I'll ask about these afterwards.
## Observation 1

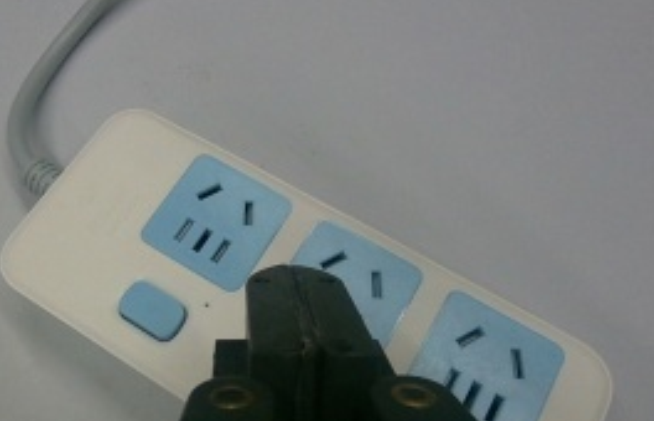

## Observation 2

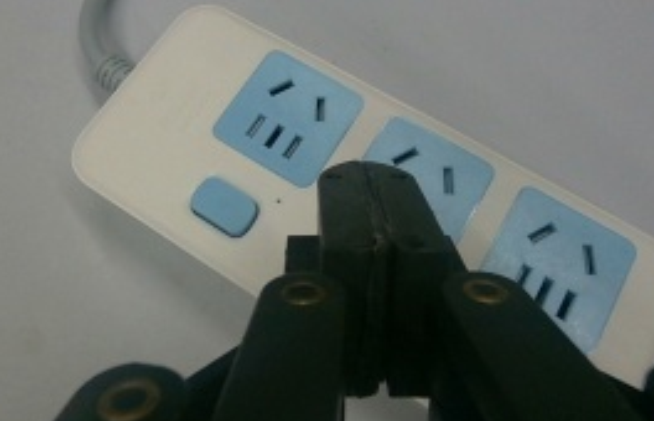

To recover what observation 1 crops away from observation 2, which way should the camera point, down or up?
down
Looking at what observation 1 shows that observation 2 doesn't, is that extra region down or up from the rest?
up
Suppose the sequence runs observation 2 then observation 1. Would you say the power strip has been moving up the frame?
no
